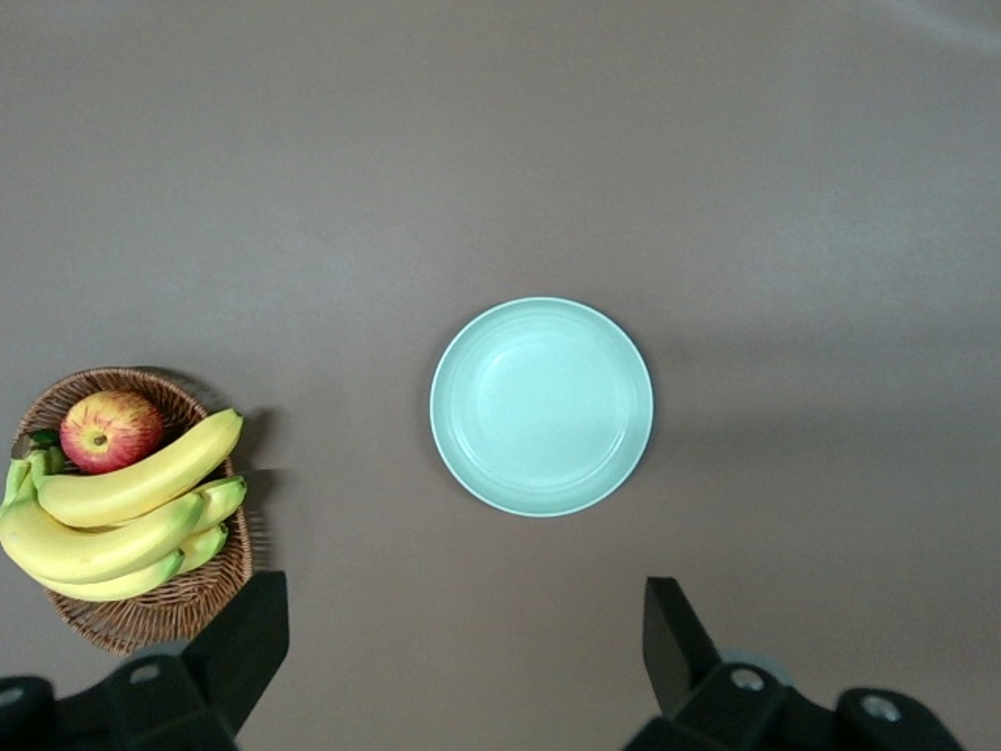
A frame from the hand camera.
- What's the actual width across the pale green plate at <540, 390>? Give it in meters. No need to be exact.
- 0.20 meters.
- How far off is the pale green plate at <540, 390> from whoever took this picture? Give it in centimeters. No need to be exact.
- 56 centimeters.
